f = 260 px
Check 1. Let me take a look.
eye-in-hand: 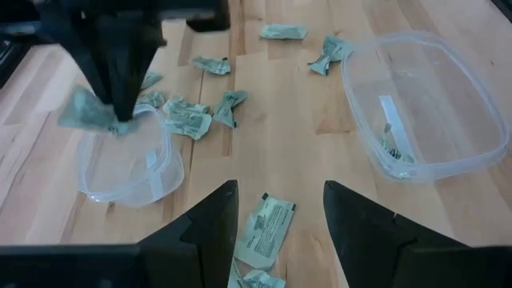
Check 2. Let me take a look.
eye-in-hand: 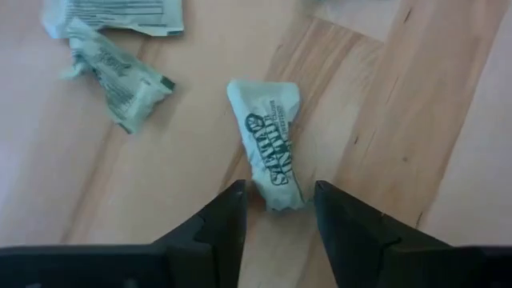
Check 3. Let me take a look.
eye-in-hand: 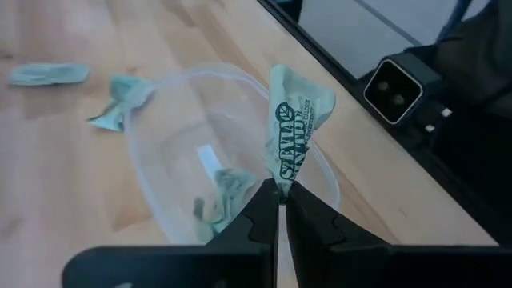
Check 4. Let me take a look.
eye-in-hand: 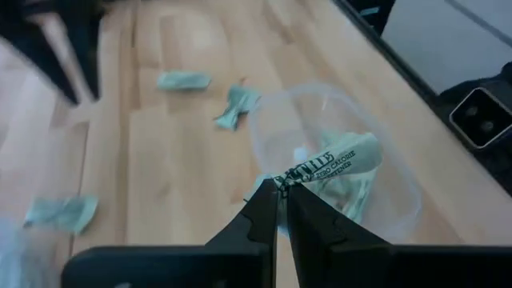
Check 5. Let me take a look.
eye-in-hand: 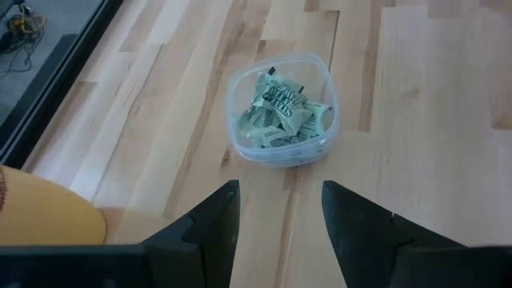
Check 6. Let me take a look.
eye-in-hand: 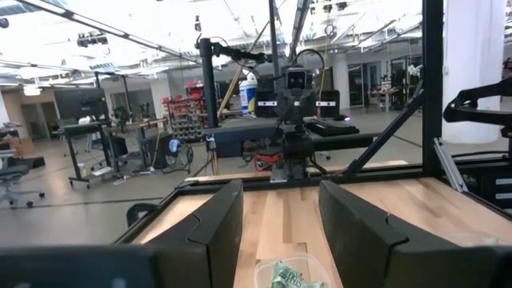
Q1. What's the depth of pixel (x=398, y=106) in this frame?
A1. 467.8 centimeters

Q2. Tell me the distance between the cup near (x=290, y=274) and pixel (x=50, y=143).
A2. 625.5 centimeters

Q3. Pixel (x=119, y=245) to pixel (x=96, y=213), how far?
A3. 306.5 centimeters

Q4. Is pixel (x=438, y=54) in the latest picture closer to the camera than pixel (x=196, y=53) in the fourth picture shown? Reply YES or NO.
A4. NO

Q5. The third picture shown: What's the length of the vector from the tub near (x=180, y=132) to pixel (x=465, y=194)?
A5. 23.3 centimeters

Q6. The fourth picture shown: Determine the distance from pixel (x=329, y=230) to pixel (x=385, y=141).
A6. 21.9 centimeters

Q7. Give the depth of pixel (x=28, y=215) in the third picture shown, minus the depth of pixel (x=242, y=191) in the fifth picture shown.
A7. -6.9 centimeters

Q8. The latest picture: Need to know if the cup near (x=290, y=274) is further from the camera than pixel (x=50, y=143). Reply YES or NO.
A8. NO

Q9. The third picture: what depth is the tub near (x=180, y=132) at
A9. 21.4 centimeters

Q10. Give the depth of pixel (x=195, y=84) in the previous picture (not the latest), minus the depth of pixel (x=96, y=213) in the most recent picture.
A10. -226.3 centimeters

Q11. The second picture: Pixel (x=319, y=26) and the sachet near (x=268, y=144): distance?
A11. 5.7 centimeters

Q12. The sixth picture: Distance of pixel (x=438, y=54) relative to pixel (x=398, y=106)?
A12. 458.4 centimeters

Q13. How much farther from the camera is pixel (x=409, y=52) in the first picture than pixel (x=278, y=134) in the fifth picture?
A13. 10.3 centimeters

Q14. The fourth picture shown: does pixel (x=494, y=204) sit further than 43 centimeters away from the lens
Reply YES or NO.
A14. NO

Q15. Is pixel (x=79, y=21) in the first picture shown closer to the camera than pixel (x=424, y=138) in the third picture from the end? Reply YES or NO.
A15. YES

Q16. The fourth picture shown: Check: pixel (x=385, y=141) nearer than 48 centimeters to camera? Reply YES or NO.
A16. YES

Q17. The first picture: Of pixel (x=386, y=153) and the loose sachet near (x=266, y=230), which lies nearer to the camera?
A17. Pixel (x=386, y=153)

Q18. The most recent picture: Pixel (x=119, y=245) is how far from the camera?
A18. 3.6 centimeters

